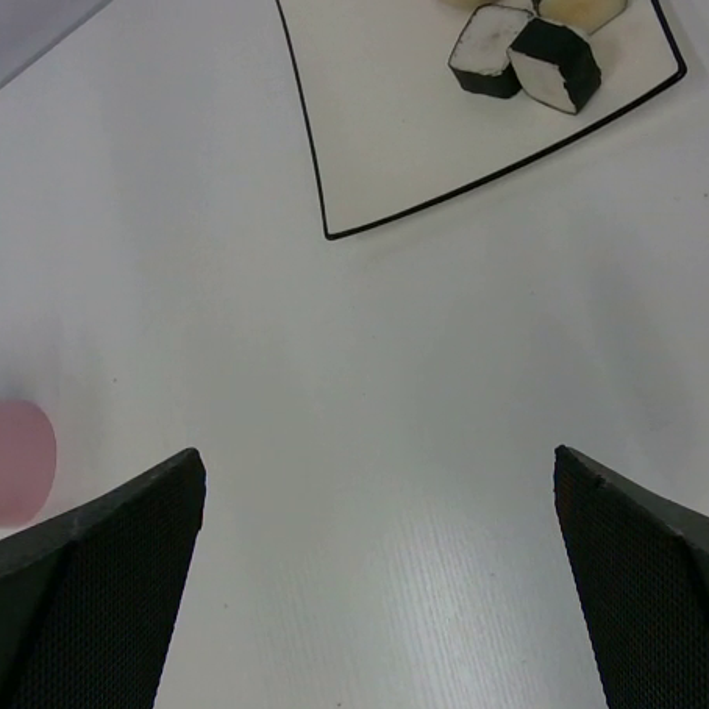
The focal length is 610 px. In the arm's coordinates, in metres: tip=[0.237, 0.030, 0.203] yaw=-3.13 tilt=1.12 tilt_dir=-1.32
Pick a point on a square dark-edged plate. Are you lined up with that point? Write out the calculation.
Square dark-edged plate: pixel (402, 141)
Where the gripper would land, going straight down: (541, 479)
Offset right in the image ≈ -0.074 m
Offset up in the image ≈ 0.212 m
Image right, in the arm's axes = (cos(yaw), sin(yaw)) = (cos(-3.13), sin(-3.13)) = (-1.000, -0.012)
Image up, in the arm's axes = (-sin(yaw), cos(yaw)) = (0.012, -1.000)
Move = offset right × image right + offset up × image up = -0.074 × (-1.000, -0.012) + 0.212 × (0.012, -1.000) = (0.077, -0.211) m
Goal = tip + move = (0.237, 0.030) + (0.077, -0.211) = (0.314, -0.181) m
Length of the move = √(0.077² + (-0.211)²) = 0.225 m
Lined up (within 0.02 m)? 0.225 ≥ 0.02, so no
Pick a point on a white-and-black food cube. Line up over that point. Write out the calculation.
White-and-black food cube: pixel (553, 63)
Where the gripper would land, going straight down: (541, 479)
Offset right in the image ≈ 0.028 m
Offset up in the image ≈ 0.201 m
Image right, in the arm's axes = (cos(yaw), sin(yaw)) = (cos(-3.13), sin(-3.13)) = (-1.000, -0.012)
Image up, in the arm's axes = (-sin(yaw), cos(yaw)) = (0.012, -1.000)
Move = offset right × image right + offset up × image up = 0.028 × (-1.000, -0.012) + 0.201 × (0.012, -1.000) = (-0.026, -0.201) m
Goal = tip + move = (0.237, 0.030) + (-0.026, -0.201) = (0.211, -0.171) m
Length of the move = √((-0.026)² + (-0.201)²) = 0.203 m
Lined up already (within 0.02 m)? 0.203 ≥ 0.02, so no
